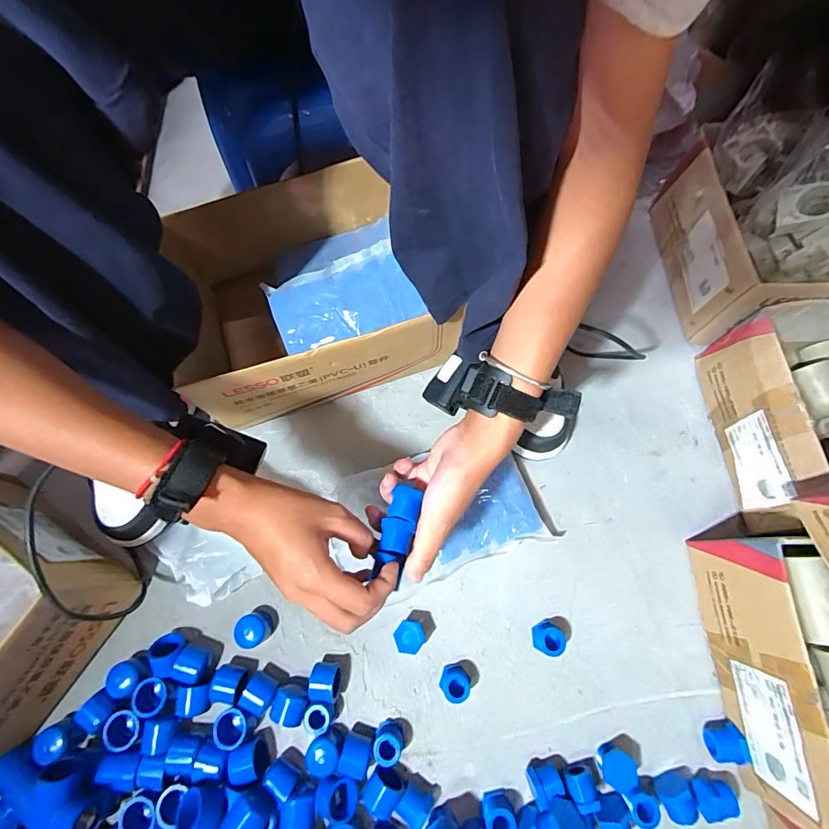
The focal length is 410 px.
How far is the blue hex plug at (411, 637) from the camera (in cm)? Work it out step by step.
Endpoints: (409, 619), (409, 654)
Real size: about 3.6 cm
Size in the image = 654 - 619 = 35 px
Distance = focal length * real size / size in the image = 410 * 3.6 / 35 = 42.2 cm
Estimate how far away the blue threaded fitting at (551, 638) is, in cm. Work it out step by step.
Endpoints: (549, 619), (549, 656)
Real size: about 3.7 cm
Size in the image = 656 - 619 = 37 px
Distance = focal length * real size / size in the image = 410 * 3.7 / 37 = 41.0 cm
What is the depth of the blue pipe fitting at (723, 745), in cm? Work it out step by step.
Endpoints: (703, 741), (746, 741)
Real size: about 4.0 cm
Size in the image = 746 - 703 = 43 px
Distance = focal length * real size / size in the image = 410 * 4.0 / 43 = 38.1 cm
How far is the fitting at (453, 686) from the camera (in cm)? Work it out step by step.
Endpoints: (456, 663), (456, 704)
Real size: about 3.9 cm
Size in the image = 704 - 663 = 41 px
Distance = focal length * real size / size in the image = 410 * 3.9 / 41 = 39.0 cm
